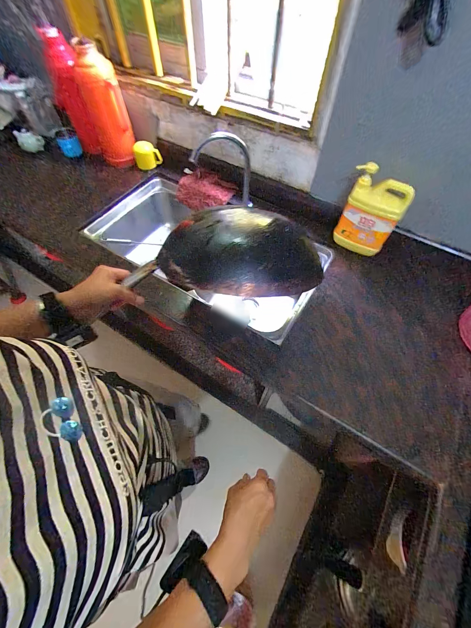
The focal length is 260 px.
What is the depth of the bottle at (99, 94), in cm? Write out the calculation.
Edge pixels: (82, 38), (123, 166)
Physical size: about 48.7 cm
Size in pixels = sqrt((123 - 82)^2 + (166 - 38)^2) = 134 px
Distance from the camera = focal length * physical size / size in pixels = 260 * 48.7 / 134 = 94.5 cm
